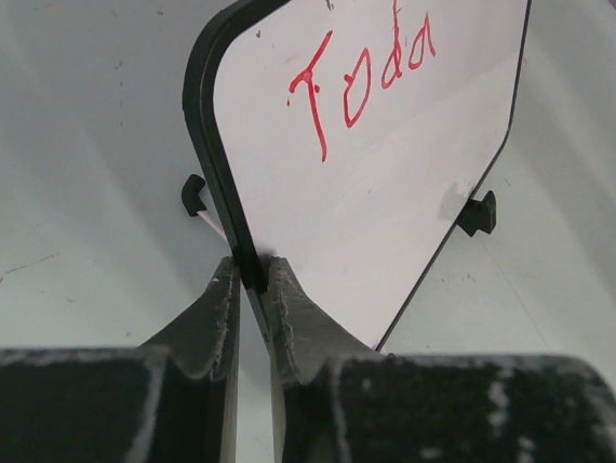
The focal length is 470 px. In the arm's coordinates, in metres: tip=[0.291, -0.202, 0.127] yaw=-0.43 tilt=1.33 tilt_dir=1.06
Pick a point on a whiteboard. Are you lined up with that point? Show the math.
Whiteboard: pixel (350, 80)
Spot straight below the gripper: (189, 339)
Gap right in the picture: about 0.021 m
Gap up in the picture: about 0.057 m
Picture right, in the arm's axes = (cos(yaw), sin(yaw)) = (cos(-0.43), sin(-0.43)) = (0.909, -0.417)
Picture up, in the arm's axes = (-sin(yaw), cos(yaw)) = (0.417, 0.909)
Move = gap right * picture right + gap up * picture up = 0.021 * (0.909, -0.417) + 0.057 * (0.417, 0.909) = (0.043, 0.043) m
Goal = tip + move = (0.291, -0.202) + (0.043, 0.043) = (0.334, -0.159) m
Distance to move = sqrt(0.043^2 + 0.043^2) = 0.061 m
Lined up (within 0.02 m)? 0.061 >= 0.02, so no
